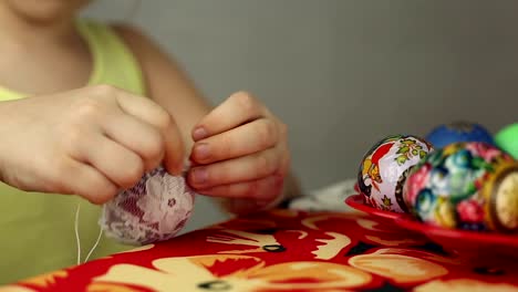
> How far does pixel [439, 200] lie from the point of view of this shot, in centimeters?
53.9 cm
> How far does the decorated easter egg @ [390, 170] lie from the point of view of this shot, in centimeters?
62.1 cm
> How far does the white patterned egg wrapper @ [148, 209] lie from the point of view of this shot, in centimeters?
61.9 cm
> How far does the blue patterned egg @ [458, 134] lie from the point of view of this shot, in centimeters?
75.2 cm
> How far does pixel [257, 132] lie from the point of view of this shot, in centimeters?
68.8 cm
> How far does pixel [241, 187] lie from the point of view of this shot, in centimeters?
69.3 cm
